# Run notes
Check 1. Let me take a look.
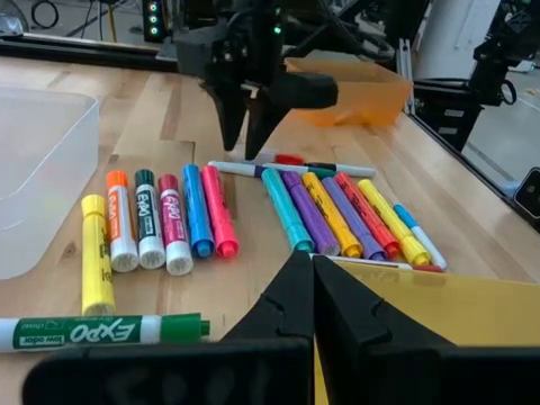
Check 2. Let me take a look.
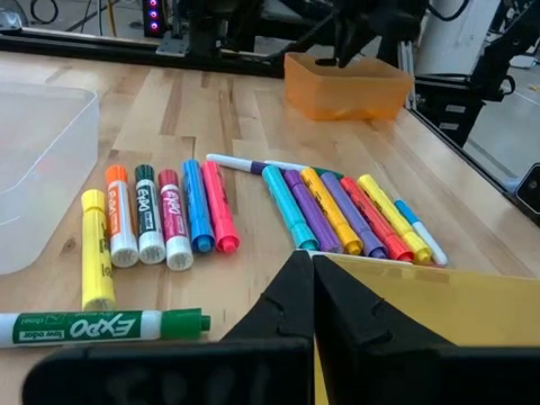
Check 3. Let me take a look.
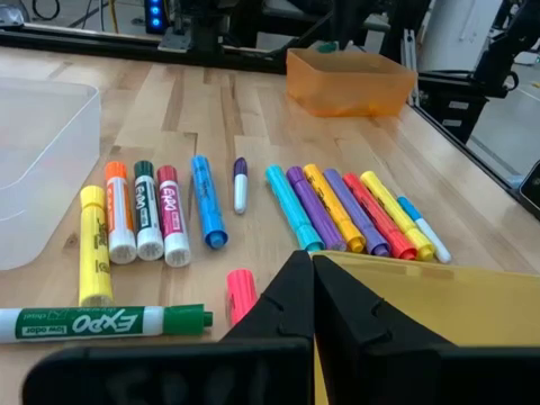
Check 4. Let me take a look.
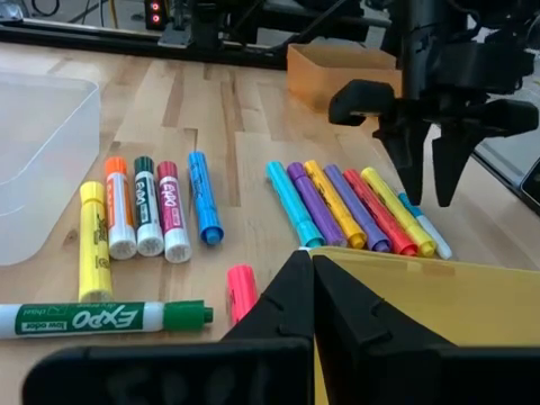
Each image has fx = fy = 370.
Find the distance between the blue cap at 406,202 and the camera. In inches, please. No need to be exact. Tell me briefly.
14 inches or so.

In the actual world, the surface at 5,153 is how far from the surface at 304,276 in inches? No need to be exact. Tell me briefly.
Looks like 15 inches.

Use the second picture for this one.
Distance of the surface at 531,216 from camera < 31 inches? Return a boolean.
True

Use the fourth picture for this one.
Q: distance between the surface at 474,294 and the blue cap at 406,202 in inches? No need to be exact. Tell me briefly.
About 6 inches.

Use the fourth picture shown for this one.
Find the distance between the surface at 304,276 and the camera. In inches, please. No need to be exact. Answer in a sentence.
It's 3 inches away.

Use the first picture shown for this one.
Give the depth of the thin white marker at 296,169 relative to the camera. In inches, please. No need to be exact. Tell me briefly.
16 inches, roughly.

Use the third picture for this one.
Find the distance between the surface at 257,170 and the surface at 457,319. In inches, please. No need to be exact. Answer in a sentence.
I get 10 inches.

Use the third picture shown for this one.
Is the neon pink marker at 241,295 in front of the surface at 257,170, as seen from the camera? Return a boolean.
True

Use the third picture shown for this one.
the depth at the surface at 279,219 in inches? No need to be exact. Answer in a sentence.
That's 13 inches.

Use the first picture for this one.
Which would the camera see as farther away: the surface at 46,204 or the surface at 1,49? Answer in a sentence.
The surface at 1,49 is more distant.

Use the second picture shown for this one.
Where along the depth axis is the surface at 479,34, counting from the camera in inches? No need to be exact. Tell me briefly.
124 inches, roughly.

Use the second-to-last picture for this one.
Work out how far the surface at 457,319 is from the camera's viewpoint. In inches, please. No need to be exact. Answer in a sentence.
I'd say 9 inches.

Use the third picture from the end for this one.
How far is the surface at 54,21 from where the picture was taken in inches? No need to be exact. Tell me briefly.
Maybe 160 inches.

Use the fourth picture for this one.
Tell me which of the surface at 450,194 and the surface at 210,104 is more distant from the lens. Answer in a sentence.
The surface at 210,104 is more distant.

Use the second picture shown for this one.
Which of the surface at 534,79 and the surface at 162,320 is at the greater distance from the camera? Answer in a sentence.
The surface at 534,79 is further.

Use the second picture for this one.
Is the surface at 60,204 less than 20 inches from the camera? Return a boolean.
True

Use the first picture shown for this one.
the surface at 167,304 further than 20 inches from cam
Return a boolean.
False

